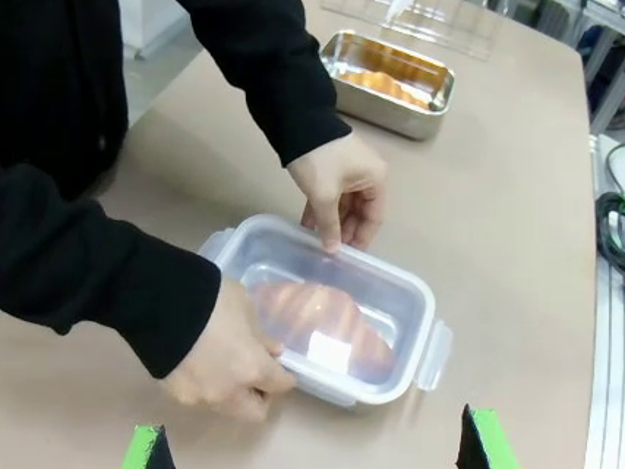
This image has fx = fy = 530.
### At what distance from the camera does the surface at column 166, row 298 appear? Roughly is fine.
~13 inches

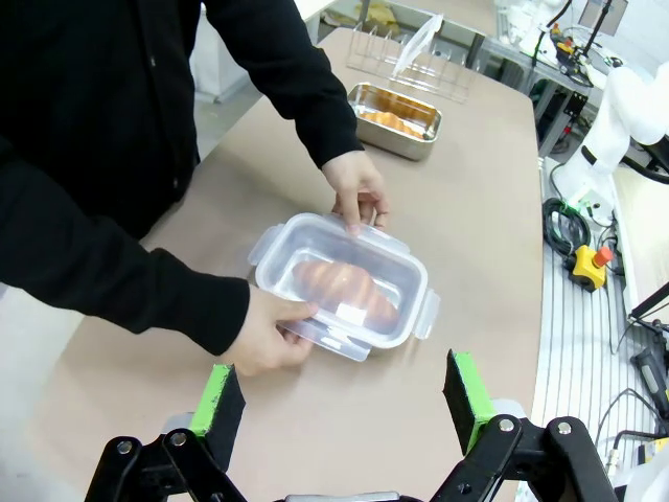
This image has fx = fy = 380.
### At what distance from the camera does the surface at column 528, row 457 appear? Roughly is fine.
~3 inches

